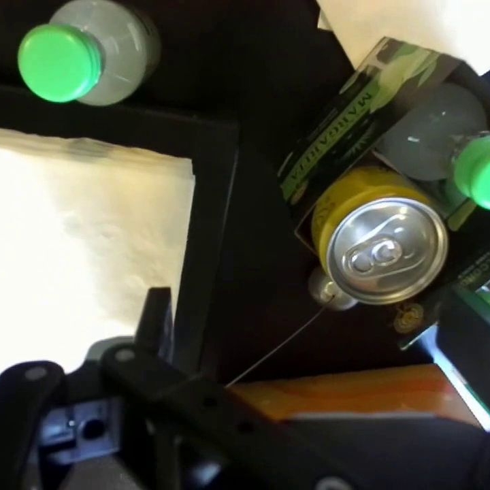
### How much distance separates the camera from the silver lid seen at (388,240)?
22.8 centimetres

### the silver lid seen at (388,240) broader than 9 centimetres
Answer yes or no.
no

